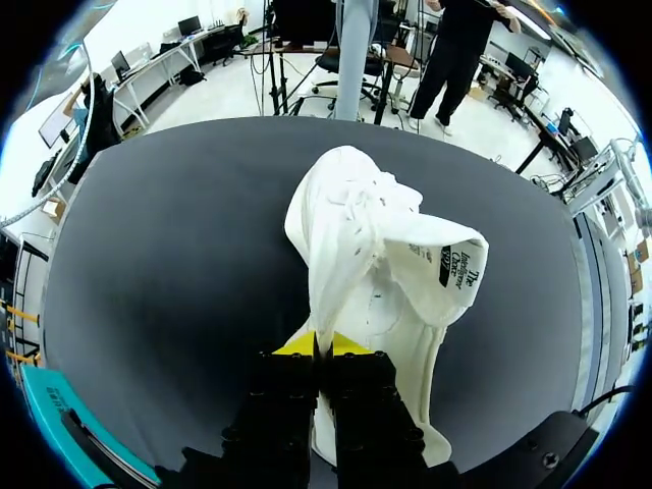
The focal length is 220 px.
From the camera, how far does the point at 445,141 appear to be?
58.16 inches

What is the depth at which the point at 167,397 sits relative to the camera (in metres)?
0.171

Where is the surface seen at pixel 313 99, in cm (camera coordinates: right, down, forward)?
(-9.9, -135.7, 159.9)

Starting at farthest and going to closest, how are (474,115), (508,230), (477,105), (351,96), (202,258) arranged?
(477,105)
(474,115)
(351,96)
(508,230)
(202,258)

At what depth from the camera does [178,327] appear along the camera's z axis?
0.210 m

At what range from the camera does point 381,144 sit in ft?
1.090

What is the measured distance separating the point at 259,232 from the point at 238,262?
0.148 feet

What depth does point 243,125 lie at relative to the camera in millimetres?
348

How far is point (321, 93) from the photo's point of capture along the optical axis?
5.404 ft

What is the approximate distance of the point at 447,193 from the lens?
0.297 metres

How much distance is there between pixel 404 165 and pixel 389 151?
0.124 feet

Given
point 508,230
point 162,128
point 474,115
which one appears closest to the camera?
point 508,230

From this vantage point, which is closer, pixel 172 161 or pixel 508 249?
pixel 508 249

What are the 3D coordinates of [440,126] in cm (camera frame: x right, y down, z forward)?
(110.2, -116.4, 157.7)

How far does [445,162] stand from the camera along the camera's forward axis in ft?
1.074

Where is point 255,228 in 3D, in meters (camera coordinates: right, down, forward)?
(-0.088, -0.027, 0.263)

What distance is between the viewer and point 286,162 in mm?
307

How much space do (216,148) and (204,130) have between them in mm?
88

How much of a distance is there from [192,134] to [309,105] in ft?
5.158

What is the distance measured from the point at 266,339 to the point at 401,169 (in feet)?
1.009

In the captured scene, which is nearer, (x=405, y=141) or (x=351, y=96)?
(x=405, y=141)

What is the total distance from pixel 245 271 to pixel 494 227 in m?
0.388

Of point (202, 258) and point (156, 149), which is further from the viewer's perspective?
point (156, 149)
